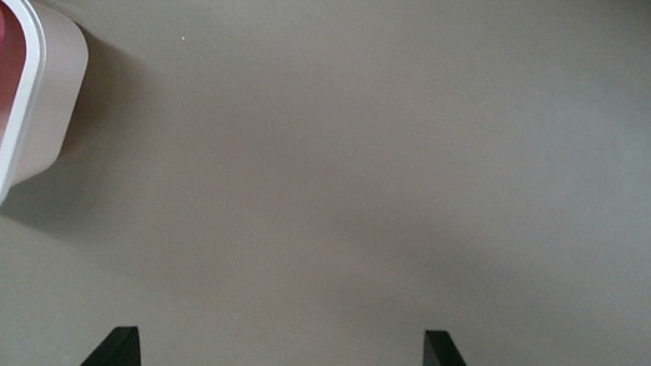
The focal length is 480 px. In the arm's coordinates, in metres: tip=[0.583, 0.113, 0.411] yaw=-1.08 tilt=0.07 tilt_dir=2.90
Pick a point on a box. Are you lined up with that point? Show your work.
Box: at (35, 78)
Where the gripper would land: (323, 157)
Offset right in the image ≈ -0.242 m
Offset up in the image ≈ 0.094 m
Image right, in the arm's axes = (cos(yaw), sin(yaw)) = (cos(-1.08), sin(-1.08)) = (0.471, -0.882)
Image up, in the arm's axes = (-sin(yaw), cos(yaw)) = (0.882, 0.471)
Move = offset right × image right + offset up × image up = -0.242 × (0.471, -0.882) + 0.094 × (0.882, 0.471) = (-0.031, 0.258) m
Goal = tip + move = (0.583, 0.113) + (-0.031, 0.258) = (0.552, 0.371) m
Length of the move = √((-0.031)² + 0.258²) = 0.260 m
Lined up (within 0.02 m)? 0.260 ≥ 0.02, so no
